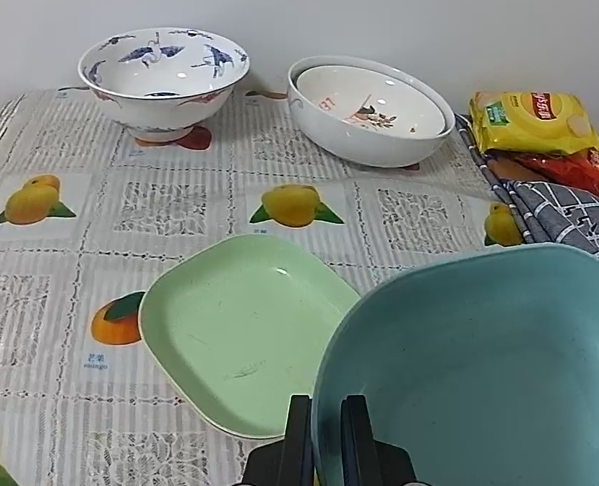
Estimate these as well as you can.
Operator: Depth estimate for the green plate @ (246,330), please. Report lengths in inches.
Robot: Estimated at 12.0 inches.
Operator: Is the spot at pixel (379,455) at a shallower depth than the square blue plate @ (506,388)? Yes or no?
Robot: yes
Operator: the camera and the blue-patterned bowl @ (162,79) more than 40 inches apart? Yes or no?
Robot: no
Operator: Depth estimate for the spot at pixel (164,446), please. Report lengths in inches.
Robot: Approximately 9.7 inches.
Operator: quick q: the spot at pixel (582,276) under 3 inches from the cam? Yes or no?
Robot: no
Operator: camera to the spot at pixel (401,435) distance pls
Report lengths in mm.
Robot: About 125 millimetres from the camera.
